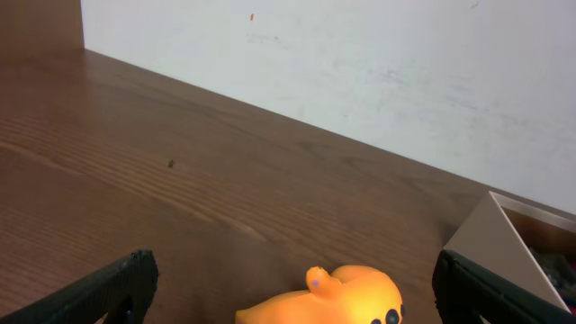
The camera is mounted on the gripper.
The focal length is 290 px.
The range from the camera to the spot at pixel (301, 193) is 41.2 cm.
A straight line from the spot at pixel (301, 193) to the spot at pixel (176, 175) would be 16.7 cm long.
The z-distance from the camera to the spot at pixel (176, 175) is 37.2 cm.
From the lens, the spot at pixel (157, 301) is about 23.7 cm away.
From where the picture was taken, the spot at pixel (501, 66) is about 49.9 cm away.
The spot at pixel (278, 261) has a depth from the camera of 30.4 cm.
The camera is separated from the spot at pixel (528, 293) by 6.7 cm.
